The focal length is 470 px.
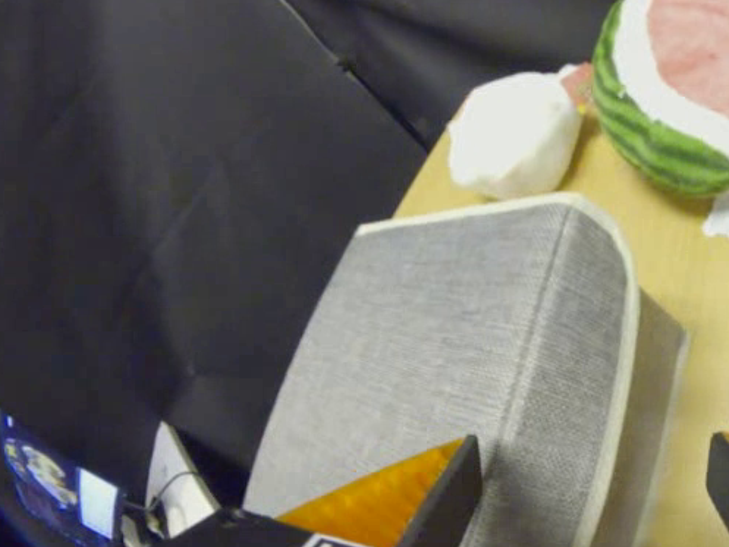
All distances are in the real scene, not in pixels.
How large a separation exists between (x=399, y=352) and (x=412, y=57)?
80.6 cm

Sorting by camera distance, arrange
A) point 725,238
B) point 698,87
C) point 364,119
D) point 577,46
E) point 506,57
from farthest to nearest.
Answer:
1. point 364,119
2. point 506,57
3. point 577,46
4. point 725,238
5. point 698,87

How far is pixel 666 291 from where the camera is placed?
1.000 ft

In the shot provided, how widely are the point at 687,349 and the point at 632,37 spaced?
0.968 ft

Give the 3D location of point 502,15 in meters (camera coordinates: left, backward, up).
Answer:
(-0.179, -0.647, 0.481)

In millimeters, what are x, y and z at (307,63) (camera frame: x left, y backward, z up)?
(170, -928, 485)

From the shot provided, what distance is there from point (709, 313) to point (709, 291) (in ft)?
0.071

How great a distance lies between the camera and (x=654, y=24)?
288mm

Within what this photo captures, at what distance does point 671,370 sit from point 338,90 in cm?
92.7

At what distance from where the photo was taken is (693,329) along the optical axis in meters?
0.271

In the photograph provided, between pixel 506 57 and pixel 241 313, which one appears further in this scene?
pixel 241 313

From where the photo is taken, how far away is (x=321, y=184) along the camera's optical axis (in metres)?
1.035

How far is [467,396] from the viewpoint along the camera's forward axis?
17.9 cm

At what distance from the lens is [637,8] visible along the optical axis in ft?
1.029

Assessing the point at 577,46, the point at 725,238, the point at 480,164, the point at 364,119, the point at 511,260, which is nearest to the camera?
the point at 511,260

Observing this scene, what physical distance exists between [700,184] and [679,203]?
76 millimetres

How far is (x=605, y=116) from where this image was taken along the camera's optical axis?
324 mm

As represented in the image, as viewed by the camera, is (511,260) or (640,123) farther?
(640,123)

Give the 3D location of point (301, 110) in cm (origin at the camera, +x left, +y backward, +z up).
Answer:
(16.5, -96.6, 37.7)

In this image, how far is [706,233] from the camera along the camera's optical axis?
0.300 meters

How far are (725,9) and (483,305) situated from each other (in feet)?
1.346

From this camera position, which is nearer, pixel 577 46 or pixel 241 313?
pixel 577 46

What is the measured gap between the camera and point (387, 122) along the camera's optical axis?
1027 millimetres
